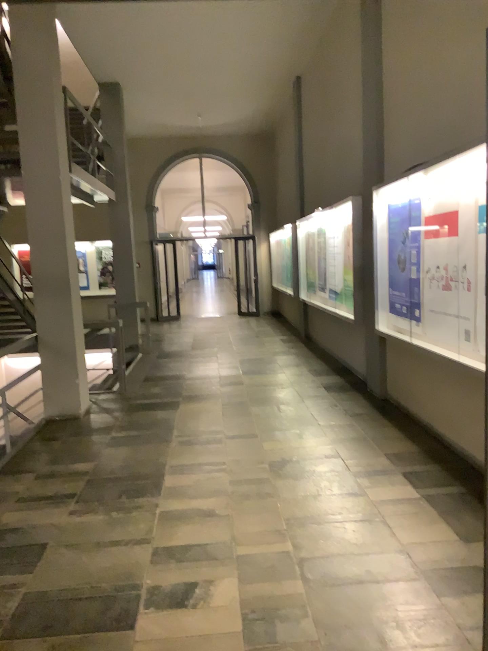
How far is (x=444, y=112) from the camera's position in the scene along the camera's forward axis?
405 centimetres

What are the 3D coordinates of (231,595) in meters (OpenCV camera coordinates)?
(-0.05, 1.29, 2.51)

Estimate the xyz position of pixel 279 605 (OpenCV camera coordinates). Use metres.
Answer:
(0.17, 1.29, 2.43)

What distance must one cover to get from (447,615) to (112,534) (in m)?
1.84

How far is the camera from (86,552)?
295 centimetres

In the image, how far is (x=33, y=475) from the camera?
4117 mm

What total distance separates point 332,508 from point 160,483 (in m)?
1.25

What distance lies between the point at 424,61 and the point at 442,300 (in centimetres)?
197

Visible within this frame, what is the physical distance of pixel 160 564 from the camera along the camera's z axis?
280 cm

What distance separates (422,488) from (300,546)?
1099mm

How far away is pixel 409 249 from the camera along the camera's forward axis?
4785 millimetres

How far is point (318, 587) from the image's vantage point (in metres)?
2.54

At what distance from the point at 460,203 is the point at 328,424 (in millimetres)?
2208

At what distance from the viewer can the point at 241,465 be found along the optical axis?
4.08 meters

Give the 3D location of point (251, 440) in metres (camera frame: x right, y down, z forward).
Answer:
(0.07, 1.04, 4.62)

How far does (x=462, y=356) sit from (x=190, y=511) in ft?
6.86

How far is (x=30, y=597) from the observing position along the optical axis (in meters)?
2.54

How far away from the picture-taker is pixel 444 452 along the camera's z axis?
4148 mm
